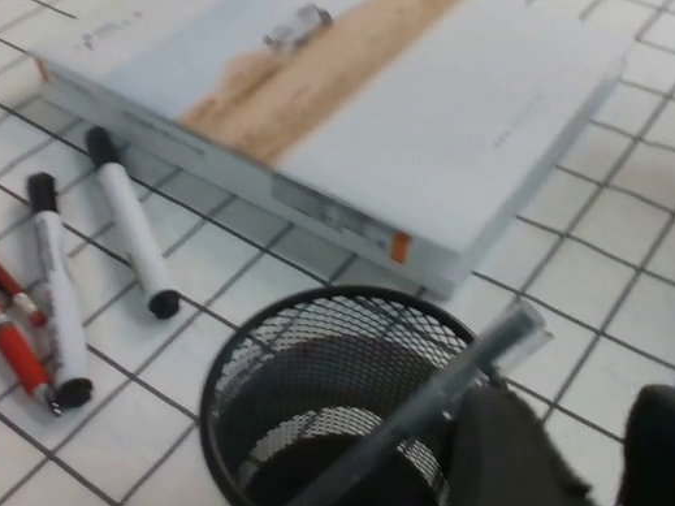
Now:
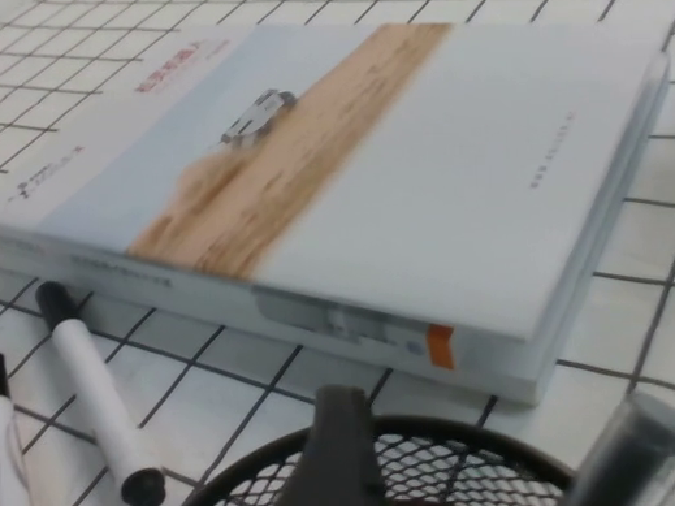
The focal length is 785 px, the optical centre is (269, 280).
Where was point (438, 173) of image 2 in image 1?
[429, 117]
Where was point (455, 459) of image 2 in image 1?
[411, 319]
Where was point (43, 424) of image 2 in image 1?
[83, 241]
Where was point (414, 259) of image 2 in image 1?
[397, 181]
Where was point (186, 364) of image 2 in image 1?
[202, 219]
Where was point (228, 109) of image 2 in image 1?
[268, 13]
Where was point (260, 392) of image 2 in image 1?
[257, 251]
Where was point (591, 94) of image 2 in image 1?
[558, 81]
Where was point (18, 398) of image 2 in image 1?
[64, 216]
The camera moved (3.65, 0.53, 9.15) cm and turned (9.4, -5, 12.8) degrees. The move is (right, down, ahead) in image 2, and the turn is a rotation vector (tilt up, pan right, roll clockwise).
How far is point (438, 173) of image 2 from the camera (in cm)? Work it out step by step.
Same point in image 1: (429, 117)
Lens distortion: small
Without the rotation = (429, 117) rotated by (-9.4, 5, -12.8) degrees = (471, 207)
Shift in y = 207 - 173 = 34 px
Pixels from centre = 207 - 280 = -73 px
Depth = (focal length · move down - pixels from centre · move ahead) / shift = (785 · 0.53 - (-73) · 9.15) / 34 = (416.05 - (-667.95)) / 34 = 1084 / 34 = 31.9 cm
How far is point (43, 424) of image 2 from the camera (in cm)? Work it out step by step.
Same point in image 1: (83, 241)
Lens distortion: small
Without the rotation = (83, 241) rotated by (-9.4, 5, -12.8) degrees = (163, 403)
Shift in x = 163 - 43 = 120 px
Pixels from centre = 163 - 269 = -106 px
Depth = (focal length · move right - pixels from centre · move ahead) / shift = (785 · 3.65 - (-106) · 9.15) / 120 = (2865.25 - (-969.9)) / 120 = 3835.15 / 120 = 32.0 cm
